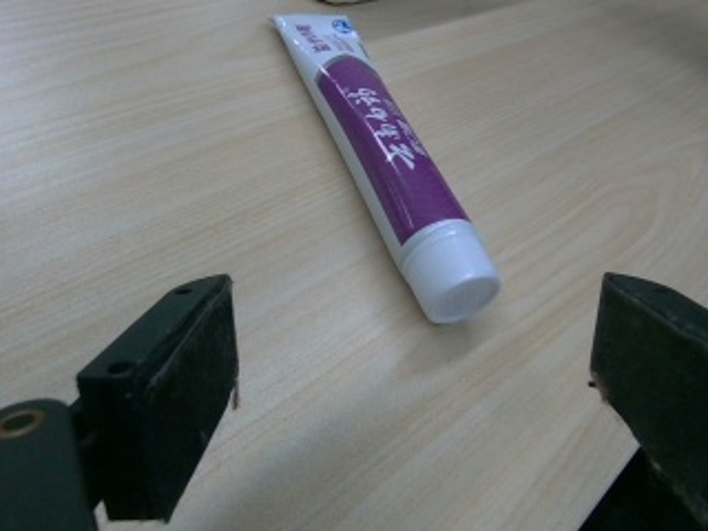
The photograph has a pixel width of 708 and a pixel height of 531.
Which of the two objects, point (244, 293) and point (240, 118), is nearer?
point (244, 293)

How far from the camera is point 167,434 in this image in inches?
2.76

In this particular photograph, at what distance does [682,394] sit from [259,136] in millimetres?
185

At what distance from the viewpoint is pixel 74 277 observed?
0.515 ft

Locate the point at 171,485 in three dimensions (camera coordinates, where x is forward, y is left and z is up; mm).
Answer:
(72, 27, -33)

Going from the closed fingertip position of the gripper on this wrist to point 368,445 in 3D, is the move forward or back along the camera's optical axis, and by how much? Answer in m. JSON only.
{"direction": "forward", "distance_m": 0.028}

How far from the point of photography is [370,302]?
0.559ft

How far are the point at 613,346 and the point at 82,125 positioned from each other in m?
0.205

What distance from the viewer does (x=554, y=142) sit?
9.69 inches

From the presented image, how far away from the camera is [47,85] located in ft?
0.682

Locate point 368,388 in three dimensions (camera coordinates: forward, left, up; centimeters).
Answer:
(15.1, -0.5, -3.9)

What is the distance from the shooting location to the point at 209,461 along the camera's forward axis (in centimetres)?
13.2

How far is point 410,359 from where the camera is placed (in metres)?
0.159

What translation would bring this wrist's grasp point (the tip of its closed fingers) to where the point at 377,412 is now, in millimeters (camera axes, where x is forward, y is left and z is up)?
(34, 8, -38)

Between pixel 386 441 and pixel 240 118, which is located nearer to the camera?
pixel 386 441

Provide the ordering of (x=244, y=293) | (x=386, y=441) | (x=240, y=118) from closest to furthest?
(x=386, y=441) < (x=244, y=293) < (x=240, y=118)

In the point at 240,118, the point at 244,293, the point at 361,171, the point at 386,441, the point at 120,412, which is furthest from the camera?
the point at 240,118

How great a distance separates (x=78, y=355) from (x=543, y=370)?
148 mm

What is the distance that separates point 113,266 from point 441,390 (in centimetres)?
11.5

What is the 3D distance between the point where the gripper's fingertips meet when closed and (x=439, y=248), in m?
0.044

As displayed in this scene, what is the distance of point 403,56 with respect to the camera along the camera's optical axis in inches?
10.63

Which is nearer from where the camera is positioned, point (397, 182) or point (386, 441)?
point (386, 441)

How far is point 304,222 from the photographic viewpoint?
18.7 cm

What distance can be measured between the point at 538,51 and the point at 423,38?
7.9cm

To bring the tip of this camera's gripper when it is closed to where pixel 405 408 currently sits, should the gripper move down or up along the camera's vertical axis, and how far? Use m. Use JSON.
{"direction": "down", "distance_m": 0.037}

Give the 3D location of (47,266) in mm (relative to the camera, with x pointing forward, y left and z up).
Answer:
(158, 98, 0)

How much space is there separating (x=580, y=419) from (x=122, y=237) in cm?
16.7
